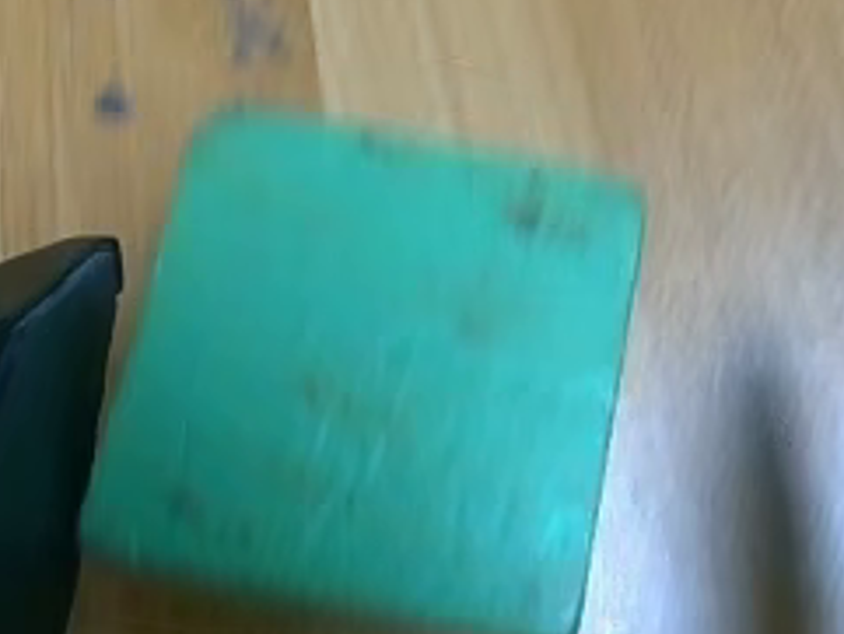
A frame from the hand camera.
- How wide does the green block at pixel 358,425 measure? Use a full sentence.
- The physical width of the green block at pixel 358,425 comes out to 3.9 centimeters.
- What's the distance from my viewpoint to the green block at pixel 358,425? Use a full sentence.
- The green block at pixel 358,425 is at a depth of 11.0 centimeters.
